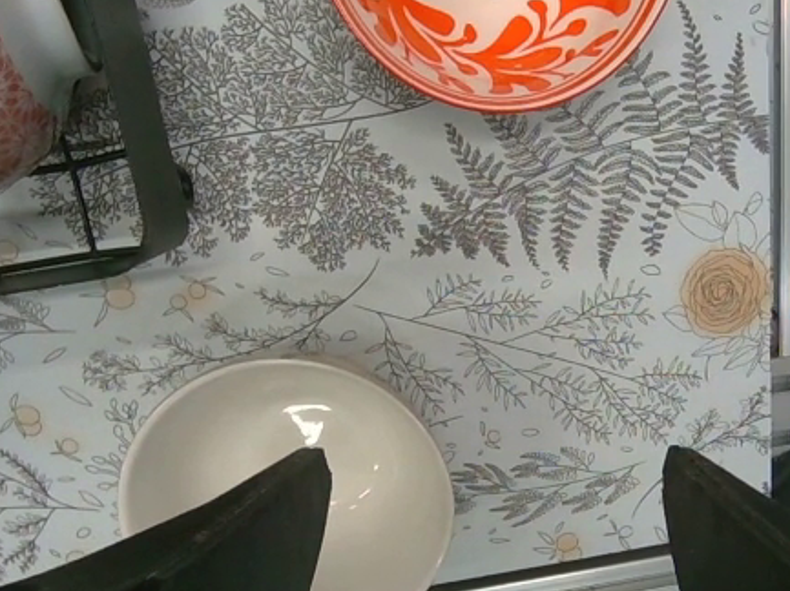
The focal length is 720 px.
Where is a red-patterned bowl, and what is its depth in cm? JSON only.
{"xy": [493, 17], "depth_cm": 25.8}
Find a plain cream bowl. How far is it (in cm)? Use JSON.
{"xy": [247, 413], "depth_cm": 30.6}
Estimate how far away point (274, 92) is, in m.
0.271
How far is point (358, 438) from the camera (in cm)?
31.4
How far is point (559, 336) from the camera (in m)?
0.315
